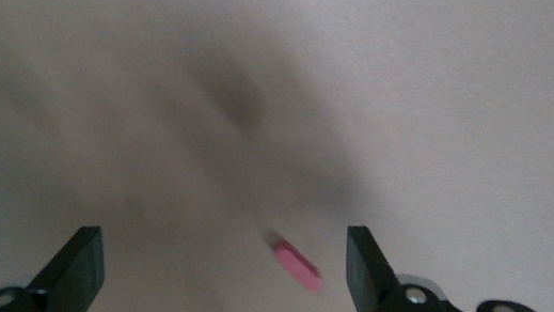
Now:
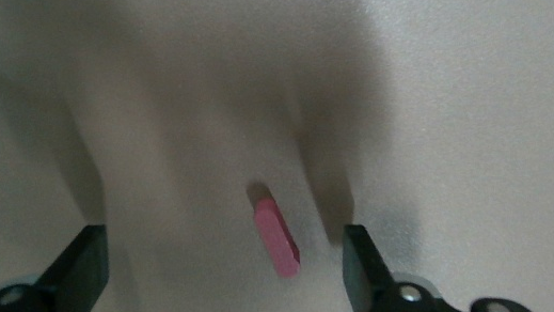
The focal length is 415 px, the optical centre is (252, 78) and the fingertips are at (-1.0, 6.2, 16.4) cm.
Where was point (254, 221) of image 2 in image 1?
[277, 261]
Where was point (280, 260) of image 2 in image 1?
[303, 280]
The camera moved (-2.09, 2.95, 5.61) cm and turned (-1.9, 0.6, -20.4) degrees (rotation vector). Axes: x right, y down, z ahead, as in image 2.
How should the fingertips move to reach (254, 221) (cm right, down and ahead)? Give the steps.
In image 1: (277, 261)
Lens distortion: small
With the camera's turn undone = (277, 261) rotated by (1.9, -0.6, 20.4) degrees = (210, 242)
Parallax in x = 210 - 254 = -44 px
Pixels from centre = 210 - 252 = -42 px
Depth = (focal length * move right - pixels from centre * move ahead) / parallax = (415 * (-2.09) - (-42) * 5.61) / (-44) = (-867.35 - (-235.62)) / (-44) = -631.73 / (-44) = 14.4 cm
Right of the camera = (x - centre x) * depth / focal length = (254 - 252) * 14.4 / 415 = 0.1 cm
Down from the camera = (y - centre y) * depth / focal length = (221 - 78) * 14.4 / 415 = 5.0 cm
From the fingertips = (right, down, depth) - fingertips = (0.1, 5.0, 14.4) - (-1.0, 6.2, 16.4) = (1.1, -1.2, -2.0) cm
Would closing now pinch that exact spot? maybe
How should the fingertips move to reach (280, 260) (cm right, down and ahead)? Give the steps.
In image 1: (303, 280)
Lens distortion: small
With the camera's turn undone = (303, 280) rotated by (1.9, -0.6, 20.4) degrees = (228, 268)
Parallax in x = 228 - 280 = -52 px
Pixels from centre = 228 - 252 = -24 px
Depth = (focal length * move right - pixels from centre * move ahead) / parallax = (415 * (-2.09) - (-24) * 5.61) / (-52) = (-867.35 - (-134.64)) / (-52) = -732.71 / (-52) = 14.1 cm
Right of the camera = (x - centre x) * depth / focal length = (280 - 252) * 14.1 / 415 = 1.0 cm
Down from the camera = (y - centre y) * depth / focal length = (260 - 78) * 14.1 / 415 = 6.2 cm
From the fingertips = (right, down, depth) - fingertips = (1.0, 6.2, 14.1) - (-1.0, 6.2, 16.4) = (2.0, 0.0, -2.3) cm
Would closing now pinch that exact spot? maybe
